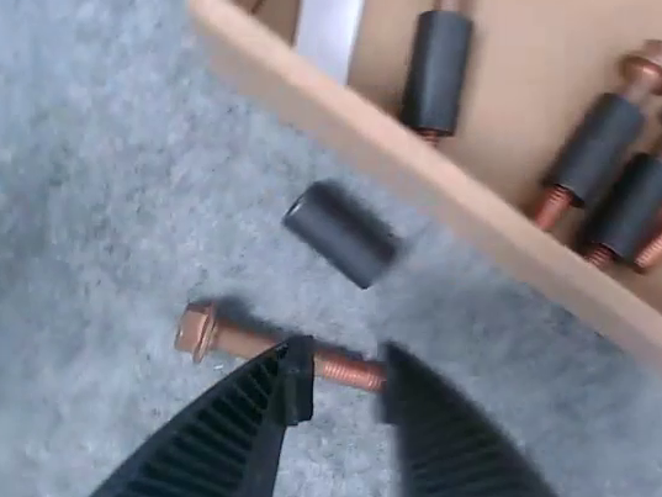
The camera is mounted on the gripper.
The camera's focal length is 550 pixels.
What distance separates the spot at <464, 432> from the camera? 9.6 cm
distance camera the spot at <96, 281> 18.0 cm
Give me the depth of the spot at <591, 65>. 18.8 cm
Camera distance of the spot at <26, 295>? 17.8 cm
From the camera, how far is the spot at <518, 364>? 19.9 cm
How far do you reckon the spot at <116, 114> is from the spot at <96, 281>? 5.2 cm
